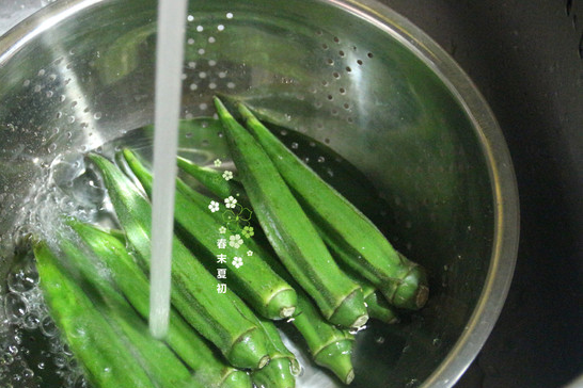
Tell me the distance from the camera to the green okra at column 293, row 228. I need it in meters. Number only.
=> 0.437
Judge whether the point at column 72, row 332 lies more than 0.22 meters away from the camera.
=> Yes.
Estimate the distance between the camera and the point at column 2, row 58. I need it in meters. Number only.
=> 0.419
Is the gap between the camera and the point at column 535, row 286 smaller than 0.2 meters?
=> No.
